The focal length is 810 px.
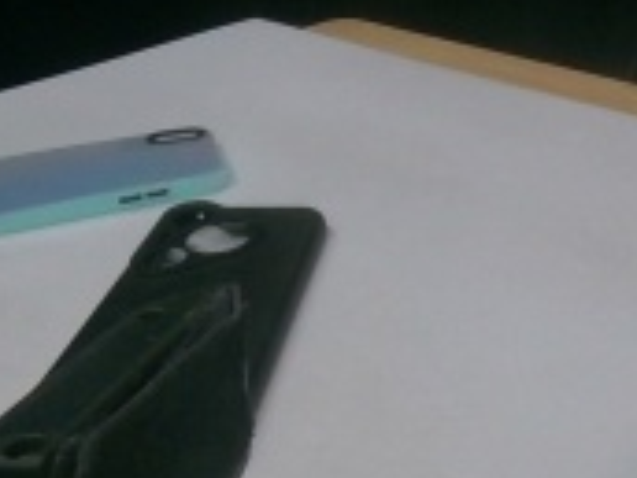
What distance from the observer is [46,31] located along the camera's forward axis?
1.240m

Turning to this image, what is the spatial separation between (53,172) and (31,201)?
0.032 meters

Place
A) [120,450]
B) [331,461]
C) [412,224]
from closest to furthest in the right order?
[120,450]
[331,461]
[412,224]

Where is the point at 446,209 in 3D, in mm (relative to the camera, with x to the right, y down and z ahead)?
(63, -15, 396)

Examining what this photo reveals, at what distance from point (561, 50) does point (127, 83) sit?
1.169 metres

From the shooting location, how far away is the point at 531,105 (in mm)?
501

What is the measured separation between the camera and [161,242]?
382 millimetres

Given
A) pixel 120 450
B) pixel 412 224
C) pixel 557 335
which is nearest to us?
pixel 120 450

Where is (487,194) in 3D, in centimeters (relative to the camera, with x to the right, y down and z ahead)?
(8.6, -2.3, 40.3)

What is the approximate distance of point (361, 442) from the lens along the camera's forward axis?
265 mm

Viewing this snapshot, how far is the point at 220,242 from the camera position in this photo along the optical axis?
0.375 m

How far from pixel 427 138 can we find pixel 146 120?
7.26 inches

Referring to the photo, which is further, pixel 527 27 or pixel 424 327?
pixel 527 27

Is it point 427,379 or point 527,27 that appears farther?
point 527,27

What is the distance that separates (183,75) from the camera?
61.8 cm

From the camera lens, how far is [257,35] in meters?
0.689

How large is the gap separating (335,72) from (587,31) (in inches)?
43.56

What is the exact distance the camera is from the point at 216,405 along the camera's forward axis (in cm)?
9.0

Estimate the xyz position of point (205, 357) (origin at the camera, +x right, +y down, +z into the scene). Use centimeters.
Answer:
(-1.1, 1.2, 8.7)

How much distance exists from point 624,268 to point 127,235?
9.27 inches

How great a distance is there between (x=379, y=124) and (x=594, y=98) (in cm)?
15.8

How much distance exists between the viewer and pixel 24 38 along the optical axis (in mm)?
1220
